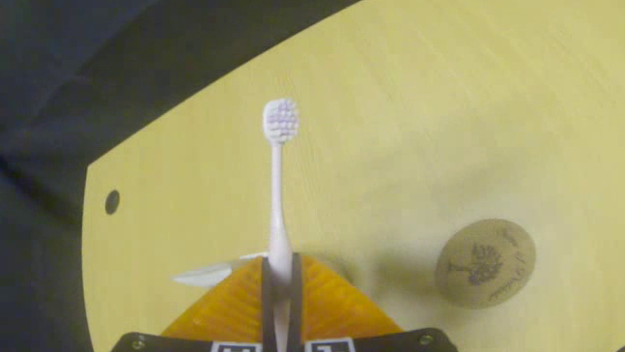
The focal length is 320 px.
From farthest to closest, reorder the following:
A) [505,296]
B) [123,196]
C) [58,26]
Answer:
1. [123,196]
2. [58,26]
3. [505,296]

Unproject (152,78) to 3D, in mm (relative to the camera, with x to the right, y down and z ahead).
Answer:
(-300, -208, 521)

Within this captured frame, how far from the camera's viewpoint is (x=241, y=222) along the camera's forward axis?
38.5 cm

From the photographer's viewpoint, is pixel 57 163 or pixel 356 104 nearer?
pixel 356 104

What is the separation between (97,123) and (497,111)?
30.25 inches

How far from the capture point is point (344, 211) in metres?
0.325

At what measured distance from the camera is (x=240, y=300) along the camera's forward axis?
4.37 inches

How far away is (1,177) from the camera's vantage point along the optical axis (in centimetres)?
57.3

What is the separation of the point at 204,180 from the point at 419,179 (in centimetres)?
30.1

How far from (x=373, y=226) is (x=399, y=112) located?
0.146 metres

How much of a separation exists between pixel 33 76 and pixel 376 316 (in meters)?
0.715

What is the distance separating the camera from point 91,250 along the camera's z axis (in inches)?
22.38

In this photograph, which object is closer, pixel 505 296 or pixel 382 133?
pixel 505 296

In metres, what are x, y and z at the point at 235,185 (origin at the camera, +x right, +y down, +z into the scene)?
(-0.101, 0.014, 0.413)

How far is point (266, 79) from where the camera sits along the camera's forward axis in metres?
0.472

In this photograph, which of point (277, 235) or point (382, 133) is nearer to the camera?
point (277, 235)

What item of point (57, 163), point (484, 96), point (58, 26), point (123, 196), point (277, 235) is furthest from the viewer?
point (57, 163)

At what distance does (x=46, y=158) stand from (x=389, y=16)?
910 millimetres

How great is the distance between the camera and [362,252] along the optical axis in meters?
0.299

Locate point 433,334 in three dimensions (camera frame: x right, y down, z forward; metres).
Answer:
(0.039, 0.055, 0.081)

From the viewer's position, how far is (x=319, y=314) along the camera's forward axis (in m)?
0.102

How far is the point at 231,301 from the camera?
10.9cm

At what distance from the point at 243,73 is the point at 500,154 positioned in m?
0.422
